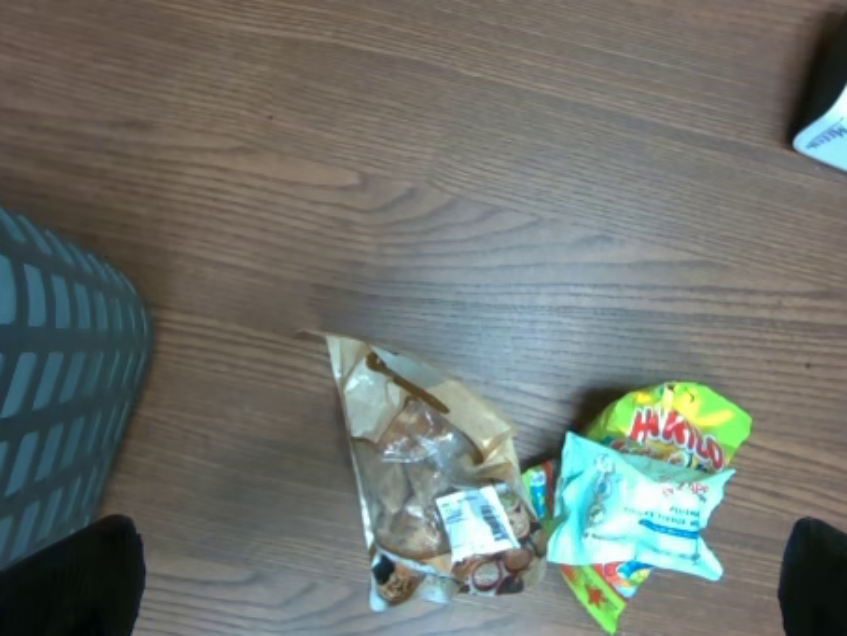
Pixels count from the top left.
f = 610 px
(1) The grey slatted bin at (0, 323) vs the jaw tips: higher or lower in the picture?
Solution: higher
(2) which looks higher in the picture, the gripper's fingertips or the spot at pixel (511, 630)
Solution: the gripper's fingertips
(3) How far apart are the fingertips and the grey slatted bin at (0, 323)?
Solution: 0.185m
